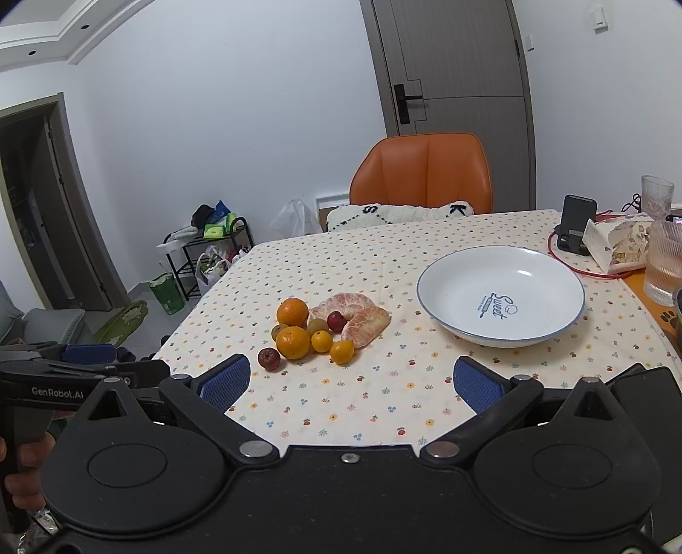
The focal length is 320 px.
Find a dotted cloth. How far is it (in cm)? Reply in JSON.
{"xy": [394, 395], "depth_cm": 29.2}
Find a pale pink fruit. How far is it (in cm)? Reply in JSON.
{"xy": [368, 324], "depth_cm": 37.6}
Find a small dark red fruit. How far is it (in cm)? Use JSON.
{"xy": [268, 356], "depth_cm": 35.0}
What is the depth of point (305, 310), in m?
0.41
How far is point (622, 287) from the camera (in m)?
0.33
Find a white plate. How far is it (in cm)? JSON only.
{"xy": [501, 297], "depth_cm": 38.0}
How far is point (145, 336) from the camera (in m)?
1.92
